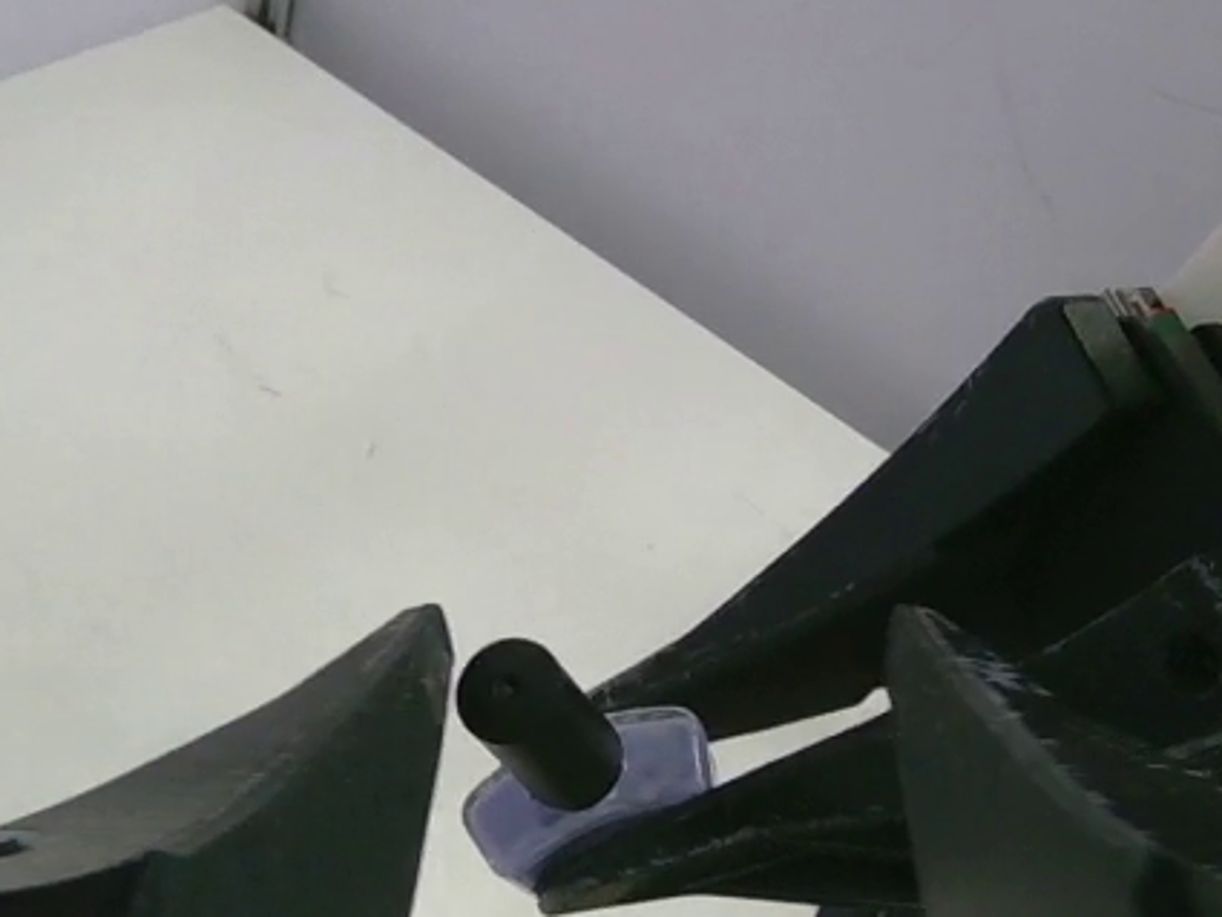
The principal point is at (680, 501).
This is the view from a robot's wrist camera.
### Locate the small purple bottle in 3D relative to the camera. Output x, y, z in centimetres, where the axes are x forward, y left, z up.
(16.1, 1.4, -3.8)

